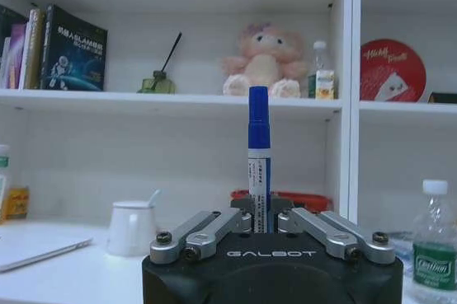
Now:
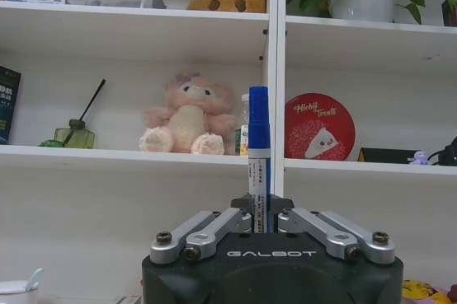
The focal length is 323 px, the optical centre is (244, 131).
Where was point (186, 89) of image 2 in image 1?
[259, 39]
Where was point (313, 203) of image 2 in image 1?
[380, 146]
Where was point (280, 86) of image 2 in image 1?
[355, 32]
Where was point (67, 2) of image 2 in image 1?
out of view
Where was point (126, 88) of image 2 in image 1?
[201, 40]
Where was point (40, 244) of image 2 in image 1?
[137, 178]
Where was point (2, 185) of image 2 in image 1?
[102, 129]
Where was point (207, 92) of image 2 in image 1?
[279, 41]
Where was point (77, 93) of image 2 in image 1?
[158, 47]
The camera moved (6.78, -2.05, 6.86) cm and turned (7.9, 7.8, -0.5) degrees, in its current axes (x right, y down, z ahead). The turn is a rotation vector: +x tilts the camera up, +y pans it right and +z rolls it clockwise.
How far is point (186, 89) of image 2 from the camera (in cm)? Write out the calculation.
In image 1: (259, 39)
Lens distortion: small
Without the rotation = (259, 39) rotated by (-7.9, -7.8, 0.5) degrees = (216, 85)
Disparity in x = 216 − 186 = 30 px
Pixels from centre = 216 − 244 = -28 px
Depth = (focal length × move right − pixels from centre × move ahead) / disparity = (323 × 6.78 − (-28) × 6.86) / 30 = (2189.94 − (-192.08)) / 30 = 2382.02 / 30 = 79.4 cm
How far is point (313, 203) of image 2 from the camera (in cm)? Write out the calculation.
In image 1: (380, 146)
Lens distortion: small
Without the rotation = (380, 146) rotated by (-7.9, -7.8, 0.5) degrees = (332, 190)
Disparity in x = 332 − 313 = 19 px
Pixels from centre = 332 − 244 = 88 px
Depth = (focal length × move right − pixels from centre × move ahead) / disparity = (323 × 6.78 − 88 × 6.86) / 19 = (2189.94 − 603.68) / 19 = 1586.26 / 19 = 83.5 cm
